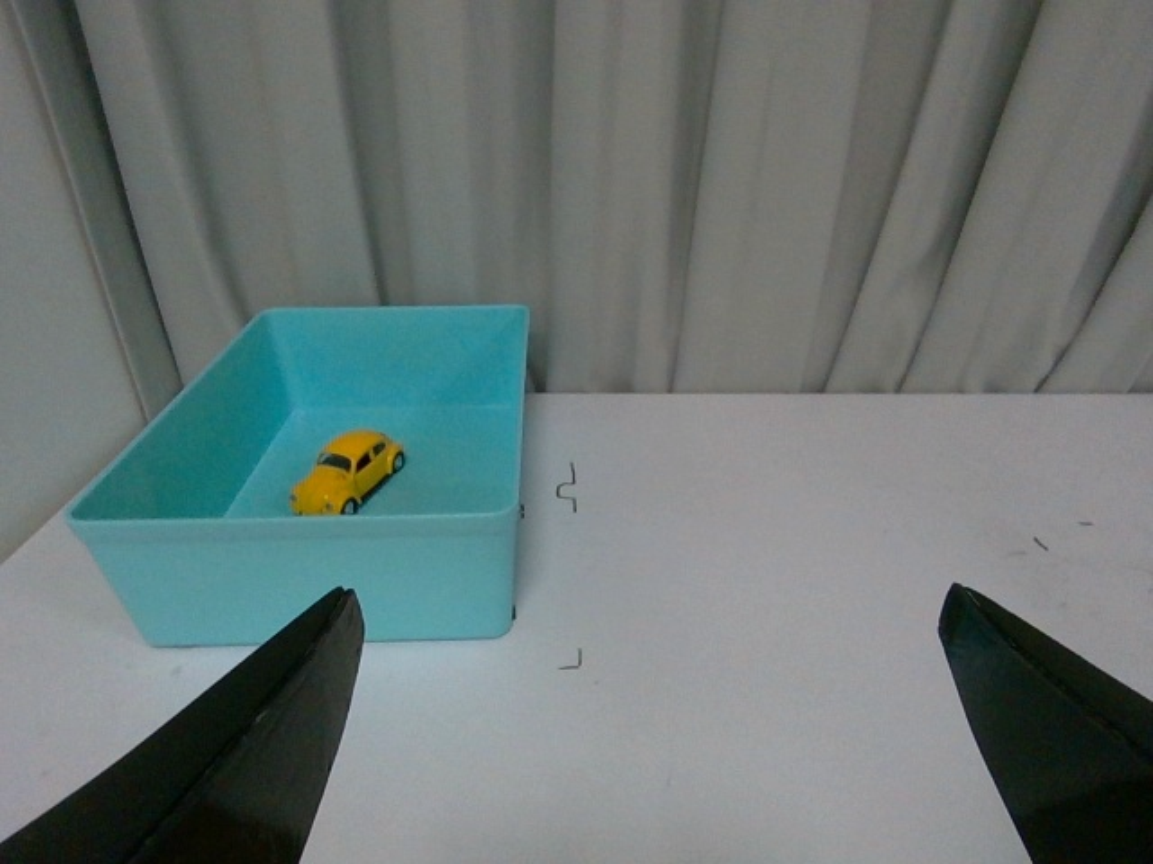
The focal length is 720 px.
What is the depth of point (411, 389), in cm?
64.1
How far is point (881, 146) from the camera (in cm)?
56.6
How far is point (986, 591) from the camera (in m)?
0.474
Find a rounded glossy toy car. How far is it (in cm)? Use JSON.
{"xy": [357, 459], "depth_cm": 51.4}
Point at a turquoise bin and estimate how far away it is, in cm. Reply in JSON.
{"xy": [202, 495], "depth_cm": 49.4}
